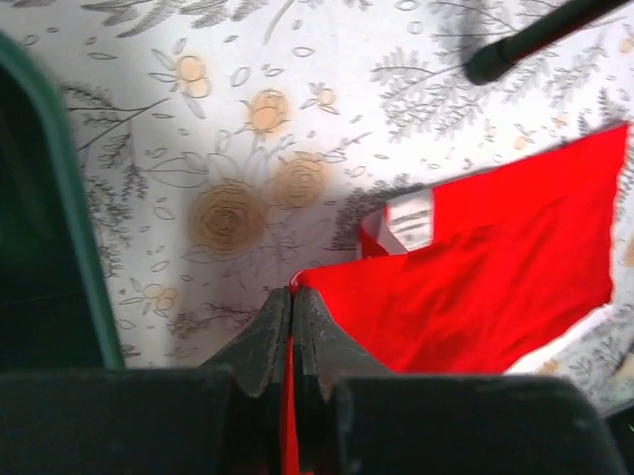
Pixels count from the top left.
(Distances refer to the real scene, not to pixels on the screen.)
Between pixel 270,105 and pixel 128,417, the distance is 0.18 metres.
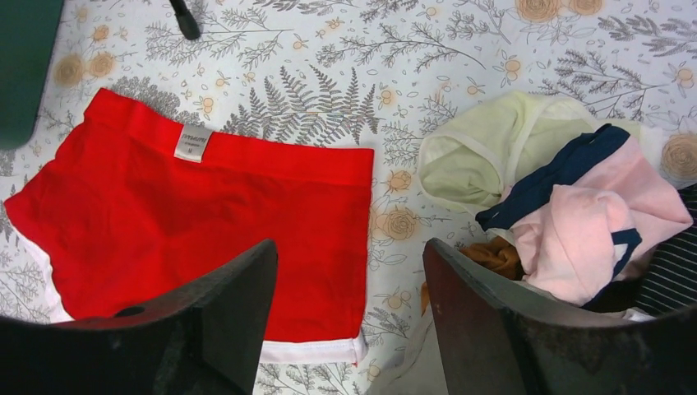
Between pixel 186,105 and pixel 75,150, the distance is 0.13 metres.
